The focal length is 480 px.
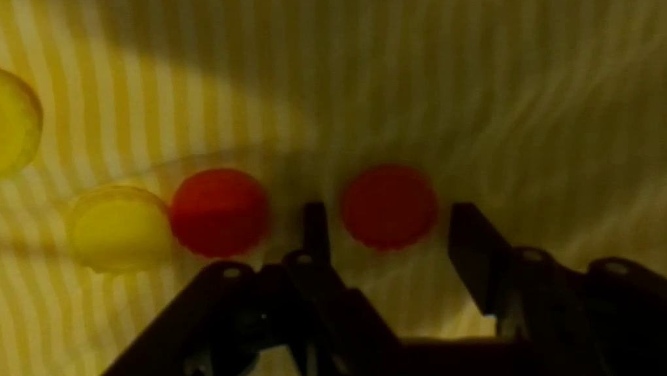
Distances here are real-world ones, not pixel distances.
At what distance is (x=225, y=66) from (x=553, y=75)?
0.096 m

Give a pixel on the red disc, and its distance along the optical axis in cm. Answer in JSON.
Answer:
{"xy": [390, 207], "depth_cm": 15.3}

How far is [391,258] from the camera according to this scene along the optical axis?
0.542 feet

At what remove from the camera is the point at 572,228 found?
0.162 metres

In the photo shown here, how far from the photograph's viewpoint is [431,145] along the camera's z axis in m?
0.150

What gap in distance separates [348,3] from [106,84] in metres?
0.071

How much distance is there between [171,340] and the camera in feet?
0.304

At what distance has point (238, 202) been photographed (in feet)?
0.481

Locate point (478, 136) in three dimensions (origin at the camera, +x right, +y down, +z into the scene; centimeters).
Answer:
(4.5, -1.6, 15.1)

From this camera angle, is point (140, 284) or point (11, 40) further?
point (140, 284)

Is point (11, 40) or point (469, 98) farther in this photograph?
point (469, 98)

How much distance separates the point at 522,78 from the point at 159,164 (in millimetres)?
111

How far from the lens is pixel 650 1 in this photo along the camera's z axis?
14.0 centimetres

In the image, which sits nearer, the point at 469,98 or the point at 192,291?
the point at 192,291

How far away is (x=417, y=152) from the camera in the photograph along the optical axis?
0.151 metres

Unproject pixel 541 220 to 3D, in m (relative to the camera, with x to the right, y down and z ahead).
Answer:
(0.068, 0.011, 0.162)

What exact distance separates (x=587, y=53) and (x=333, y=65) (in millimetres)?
74

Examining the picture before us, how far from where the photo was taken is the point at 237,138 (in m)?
0.142
